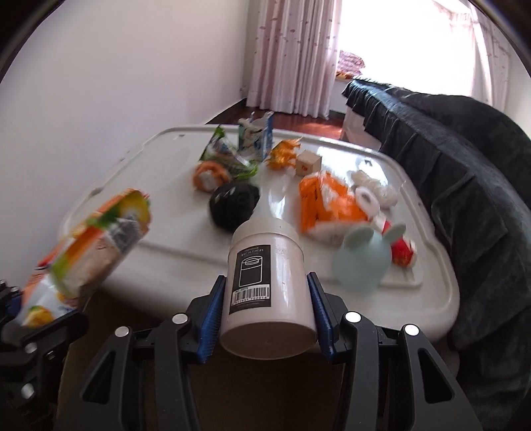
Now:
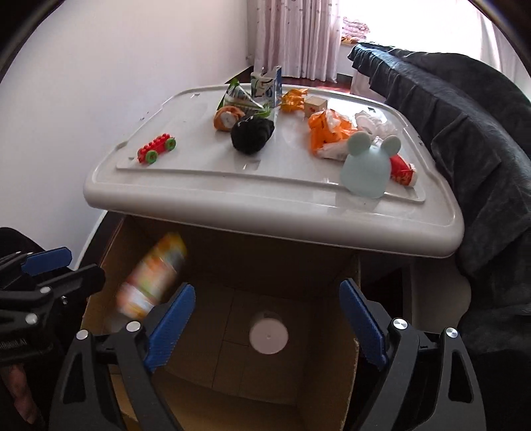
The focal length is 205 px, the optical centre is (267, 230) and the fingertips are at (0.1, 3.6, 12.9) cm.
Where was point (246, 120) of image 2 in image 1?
[225, 195]
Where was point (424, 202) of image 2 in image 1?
[421, 284]
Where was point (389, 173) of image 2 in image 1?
[388, 262]
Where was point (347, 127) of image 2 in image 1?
[342, 193]
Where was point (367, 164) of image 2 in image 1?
[365, 259]
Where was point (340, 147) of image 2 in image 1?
[334, 229]
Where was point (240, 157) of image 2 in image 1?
[220, 234]
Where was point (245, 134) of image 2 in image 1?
[223, 212]
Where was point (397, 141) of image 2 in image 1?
[401, 226]
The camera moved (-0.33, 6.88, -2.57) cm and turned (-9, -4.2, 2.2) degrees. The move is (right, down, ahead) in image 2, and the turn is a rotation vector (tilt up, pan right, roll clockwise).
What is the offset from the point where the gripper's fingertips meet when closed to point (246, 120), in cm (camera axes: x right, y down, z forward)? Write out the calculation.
Same point in image 1: (225, 195)
Lens distortion: too large to triangulate
Depth by eye: about 22.8 cm
Right of the camera: about -2.6 cm
Down from the camera: about -13.8 cm
Offset = (right, down, depth) - fingertips = (-2.6, -13.8, 22.8) - (0.1, 3.6, 12.9) = (-2.7, -17.4, 9.9) cm
Would the fingertips close on that exact spot? no
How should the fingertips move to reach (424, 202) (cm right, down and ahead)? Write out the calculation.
Same point in image 1: (421, 284)
Lens distortion: too large to triangulate
Depth by eye: about 22.2 cm
Right of the camera: about 21.9 cm
Down from the camera: about -4.0 cm
Offset = (right, down, depth) - fingertips = (21.9, -4.0, 22.2) - (0.1, 3.6, 12.9) = (21.8, -7.6, 9.3) cm
Would the fingertips close on that exact spot? no
